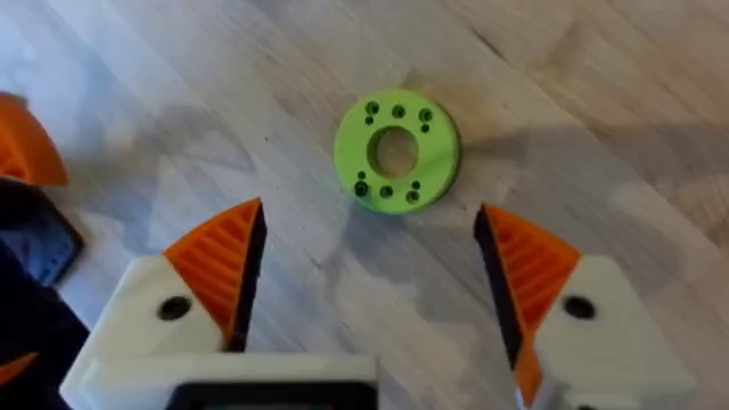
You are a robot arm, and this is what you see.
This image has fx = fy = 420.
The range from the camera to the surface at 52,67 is 39.4 centimeters.
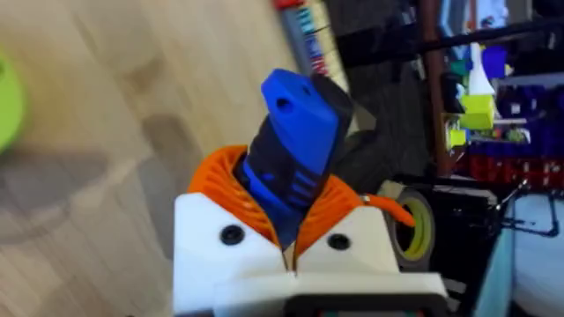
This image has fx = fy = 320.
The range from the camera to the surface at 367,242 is 11.7 centimeters.
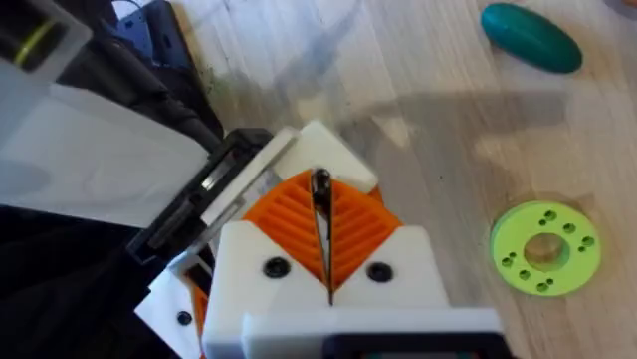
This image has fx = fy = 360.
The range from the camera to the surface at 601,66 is 31.1 centimeters.
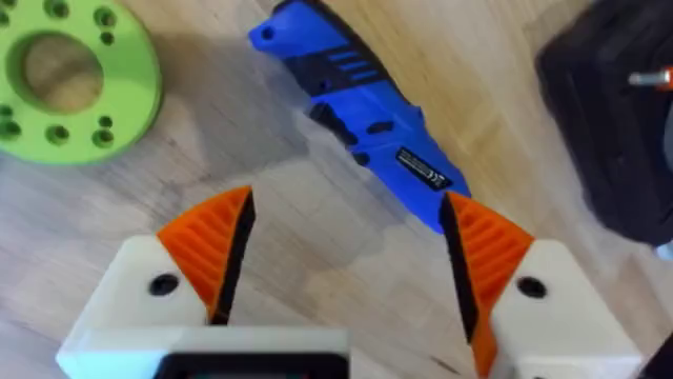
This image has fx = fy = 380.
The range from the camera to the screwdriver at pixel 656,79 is 24.6 centimeters.
